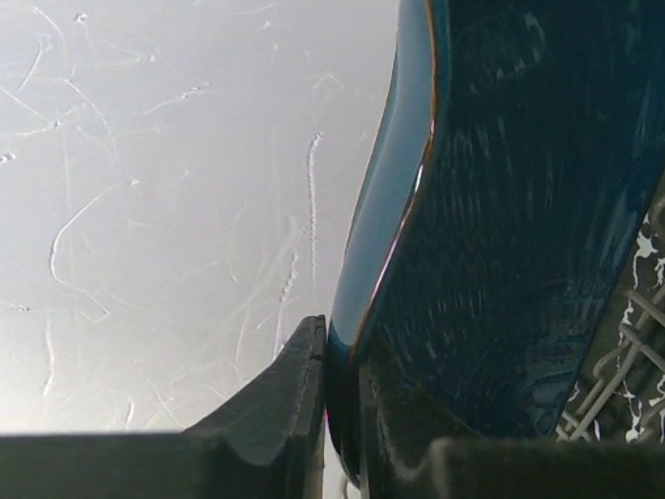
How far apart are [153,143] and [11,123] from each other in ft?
0.19

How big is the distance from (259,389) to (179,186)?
7.72 inches

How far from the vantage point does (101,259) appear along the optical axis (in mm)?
267

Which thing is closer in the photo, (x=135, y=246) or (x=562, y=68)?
(x=562, y=68)

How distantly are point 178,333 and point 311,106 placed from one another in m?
0.13

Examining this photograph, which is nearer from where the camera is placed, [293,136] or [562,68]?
[562,68]

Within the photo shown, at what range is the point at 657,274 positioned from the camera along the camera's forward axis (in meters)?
0.23

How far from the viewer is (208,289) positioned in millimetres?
290

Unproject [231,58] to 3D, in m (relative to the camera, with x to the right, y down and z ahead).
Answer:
(-0.048, -0.091, 0.273)

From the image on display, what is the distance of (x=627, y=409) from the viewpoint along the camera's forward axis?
0.25 m

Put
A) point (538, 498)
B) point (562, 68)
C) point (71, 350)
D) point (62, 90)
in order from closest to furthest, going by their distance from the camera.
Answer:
point (538, 498) → point (562, 68) → point (62, 90) → point (71, 350)

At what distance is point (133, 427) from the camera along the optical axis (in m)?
0.29

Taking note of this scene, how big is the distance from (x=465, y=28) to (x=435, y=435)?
102 mm

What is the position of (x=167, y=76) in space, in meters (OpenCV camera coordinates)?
(-0.075, -0.079, 0.263)

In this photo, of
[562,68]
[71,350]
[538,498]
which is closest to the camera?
[538,498]

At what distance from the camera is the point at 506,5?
0.462 feet

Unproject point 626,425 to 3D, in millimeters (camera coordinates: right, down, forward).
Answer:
(136, 81, 253)

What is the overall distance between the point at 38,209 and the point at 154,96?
72 millimetres

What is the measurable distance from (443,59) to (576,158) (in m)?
0.07

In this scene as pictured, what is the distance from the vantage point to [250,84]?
0.28m

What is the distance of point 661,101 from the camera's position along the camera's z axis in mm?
171

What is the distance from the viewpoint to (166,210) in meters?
0.27

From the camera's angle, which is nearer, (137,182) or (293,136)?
(137,182)
